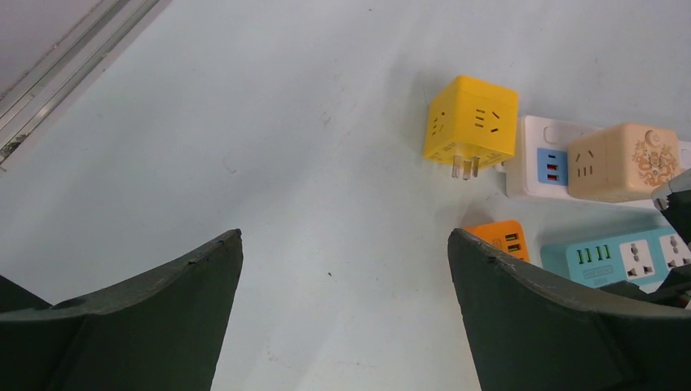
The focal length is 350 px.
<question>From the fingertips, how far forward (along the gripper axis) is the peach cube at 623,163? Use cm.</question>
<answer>11.3 cm</answer>
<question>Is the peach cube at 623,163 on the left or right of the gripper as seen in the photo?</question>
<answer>right</answer>
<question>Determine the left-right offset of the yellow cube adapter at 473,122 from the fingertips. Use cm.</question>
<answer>10.2 cm to the right</answer>
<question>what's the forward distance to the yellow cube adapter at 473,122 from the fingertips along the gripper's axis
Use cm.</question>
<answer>14.4 cm</answer>
